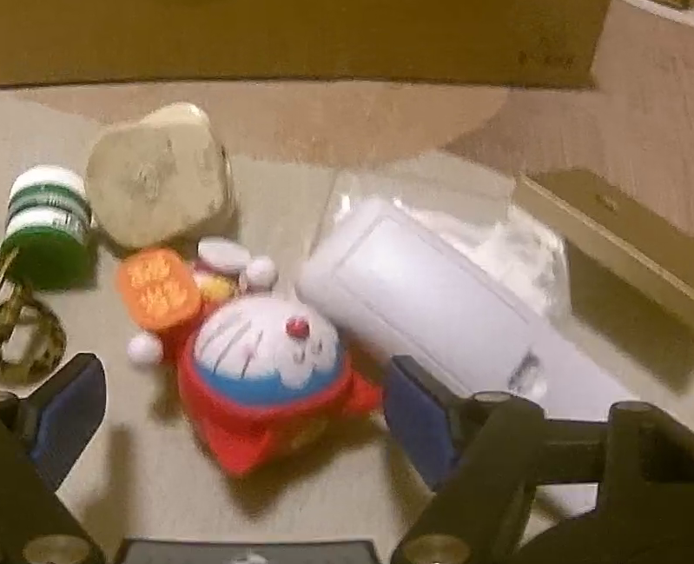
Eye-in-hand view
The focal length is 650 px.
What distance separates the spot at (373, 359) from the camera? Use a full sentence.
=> The depth of the spot at (373, 359) is 7 inches.
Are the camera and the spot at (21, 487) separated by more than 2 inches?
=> yep
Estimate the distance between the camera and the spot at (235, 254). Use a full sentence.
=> The range from the camera to the spot at (235, 254) is 7 inches.
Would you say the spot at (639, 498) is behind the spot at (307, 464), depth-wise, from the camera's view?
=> nope
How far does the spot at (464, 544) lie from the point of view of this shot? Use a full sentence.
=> The depth at the spot at (464, 544) is 3 inches.
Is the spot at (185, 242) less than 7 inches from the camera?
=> nope
